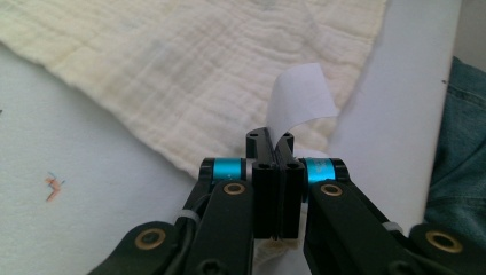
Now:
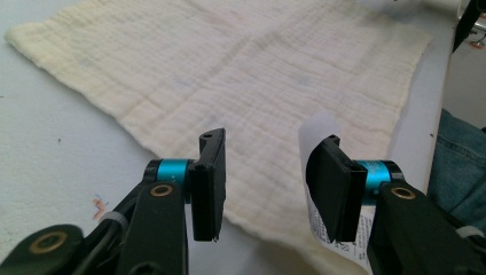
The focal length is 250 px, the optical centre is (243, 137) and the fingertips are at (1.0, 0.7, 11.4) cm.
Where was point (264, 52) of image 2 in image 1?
out of view
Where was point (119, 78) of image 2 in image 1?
[51, 23]
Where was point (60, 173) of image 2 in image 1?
[3, 150]
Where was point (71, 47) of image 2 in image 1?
out of view
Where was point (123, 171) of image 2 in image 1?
[81, 143]
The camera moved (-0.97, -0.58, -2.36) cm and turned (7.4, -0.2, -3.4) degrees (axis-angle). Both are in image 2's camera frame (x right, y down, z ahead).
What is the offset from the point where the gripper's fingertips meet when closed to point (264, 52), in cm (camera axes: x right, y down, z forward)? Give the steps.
In image 1: out of view, so can't triangulate
Depth ≈ 22.6 cm
Right of the camera = (x - centre x) * depth / focal length = (264 - 243) * 22.6 / 250 = 1.9 cm
Down from the camera = (y - centre y) * depth / focal length = (52 - 137) * 22.6 / 250 = -7.7 cm
From the fingertips = (right, down, depth) - fingertips = (1.9, -7.7, 22.6) - (1.0, 0.7, 11.4) = (0.9, -8.4, 11.2) cm
Between the fingers? no
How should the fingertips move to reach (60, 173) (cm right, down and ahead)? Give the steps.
In image 1: (3, 150)
Lens distortion: small
Without the rotation = (3, 150) rotated by (-7.4, 0.2, 3.4) degrees = (1, 168)
Disparity in x = 1 - 60 = -59 px
Pixels from centre = 1 - 243 = -242 px
Depth = (focal length * move right - pixels from centre * move ahead) / disparity = (250 * (-0.97) - (-242) * (-2.36)) / (-59) = (-242.5 - 571.12) / (-59) = -813.62 / (-59) = 13.8 cm
Right of the camera = (x - centre x) * depth / focal length = (60 - 243) * 13.8 / 250 = -10.1 cm
Down from the camera = (y - centre y) * depth / focal length = (173 - 137) * 13.8 / 250 = 2.0 cm
From the fingertips = (right, down, depth) - fingertips = (-10.1, 2.0, 13.8) - (1.0, 0.7, 11.4) = (-11.1, 1.3, 2.4) cm
Between the fingers? no
